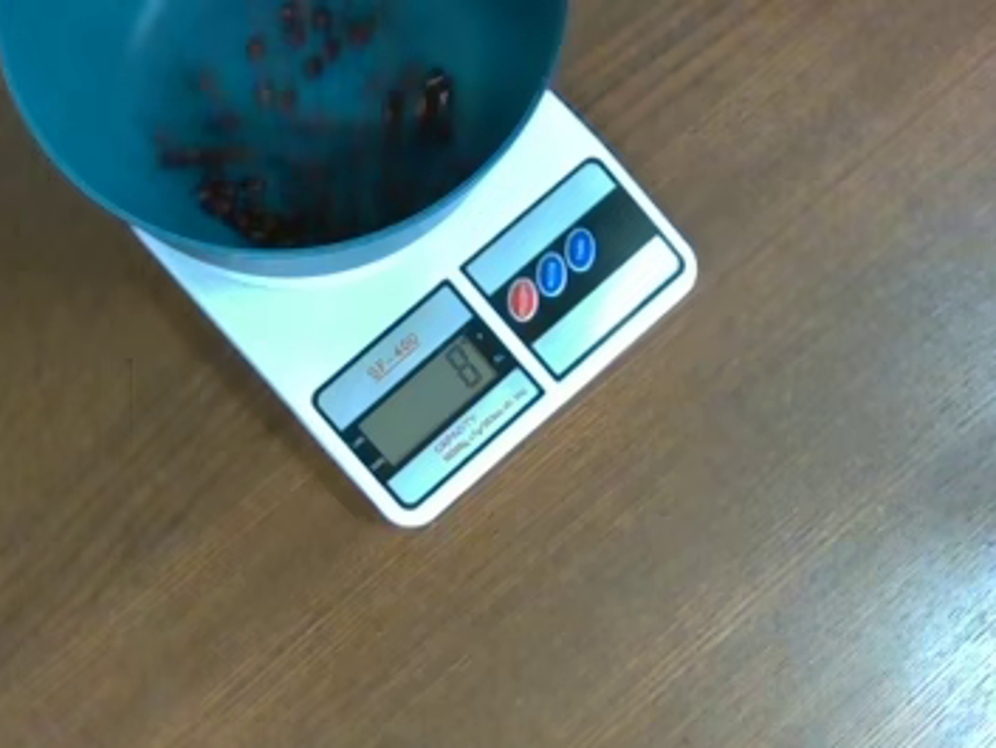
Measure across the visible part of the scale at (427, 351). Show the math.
Real size ≈ 15.3 cm
Edge pixels: (274, 388), (580, 120)
Apparent size = sqrt((580 - 274)^2 + (388 - 120)^2) = 407 px
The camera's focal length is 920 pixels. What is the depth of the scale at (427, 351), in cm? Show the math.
Distance from the camera = focal length * real size / apparent size = 920 * 15.3 / 407 = 34.6 cm
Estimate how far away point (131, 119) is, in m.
0.318
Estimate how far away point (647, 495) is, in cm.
34.9
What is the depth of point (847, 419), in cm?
35.1
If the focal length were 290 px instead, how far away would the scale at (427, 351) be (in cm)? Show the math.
Distance from the camera = focal length * real size / apparent size = 290 * 15.3 / 407 = 10.9 cm
